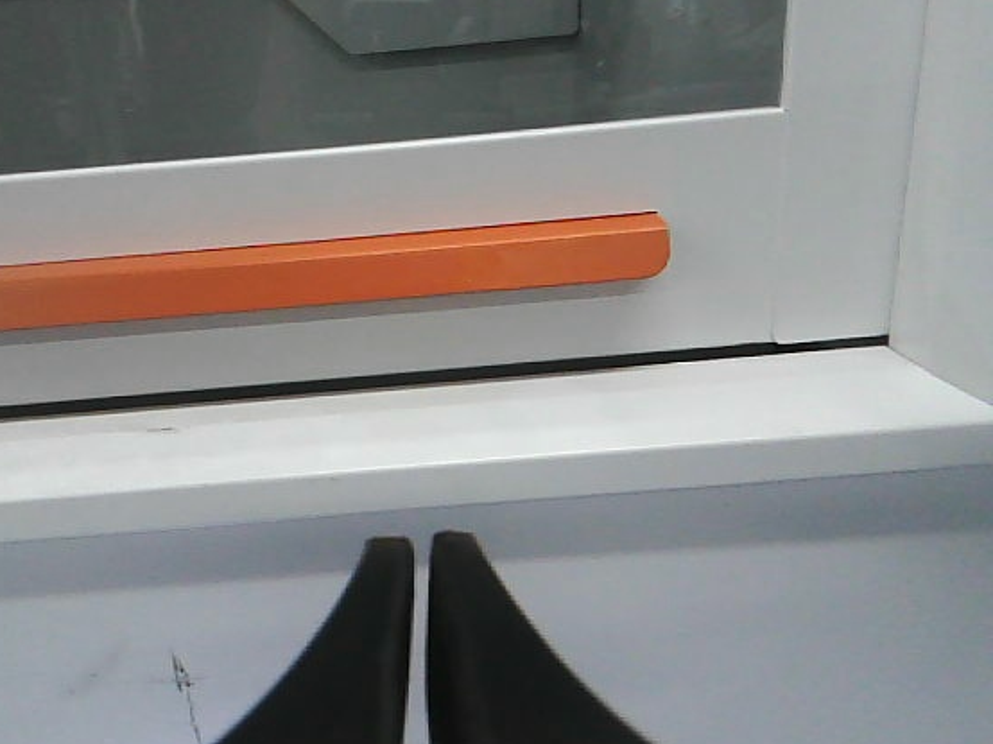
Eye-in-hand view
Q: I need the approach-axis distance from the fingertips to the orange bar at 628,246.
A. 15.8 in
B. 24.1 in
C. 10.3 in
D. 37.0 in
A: C
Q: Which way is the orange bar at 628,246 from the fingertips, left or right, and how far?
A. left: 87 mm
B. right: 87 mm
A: B
